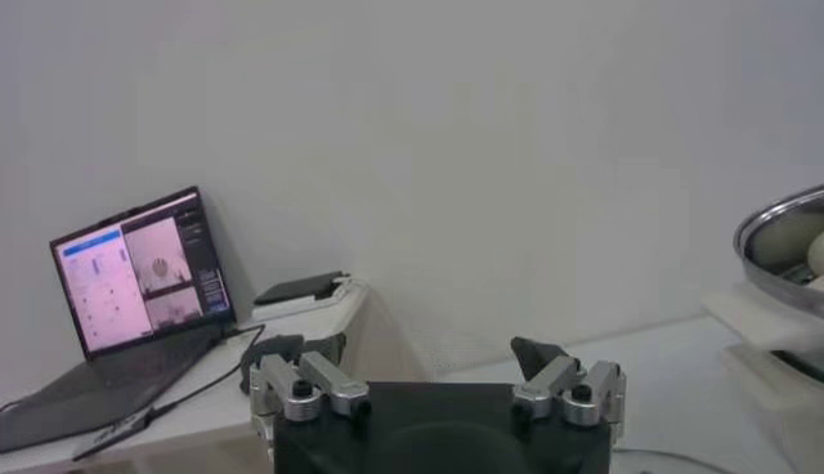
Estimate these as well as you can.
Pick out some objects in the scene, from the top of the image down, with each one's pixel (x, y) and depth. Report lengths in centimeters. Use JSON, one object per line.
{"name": "black rectangular device", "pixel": [323, 286], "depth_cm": 68.4}
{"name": "black laptop", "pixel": [147, 295], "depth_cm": 77.9}

